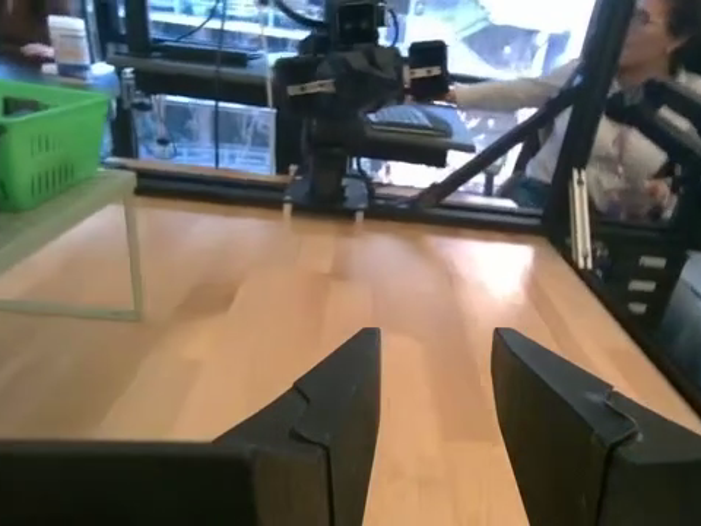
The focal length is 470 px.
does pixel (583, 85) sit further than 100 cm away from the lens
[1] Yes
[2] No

2

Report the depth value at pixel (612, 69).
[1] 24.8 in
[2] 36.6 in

1

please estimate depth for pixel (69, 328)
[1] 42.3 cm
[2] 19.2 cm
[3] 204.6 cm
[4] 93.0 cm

1

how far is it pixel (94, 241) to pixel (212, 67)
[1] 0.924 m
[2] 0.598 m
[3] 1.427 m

2

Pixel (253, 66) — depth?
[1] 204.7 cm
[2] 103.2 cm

2

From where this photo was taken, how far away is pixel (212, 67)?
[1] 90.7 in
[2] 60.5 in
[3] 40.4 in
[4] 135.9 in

3

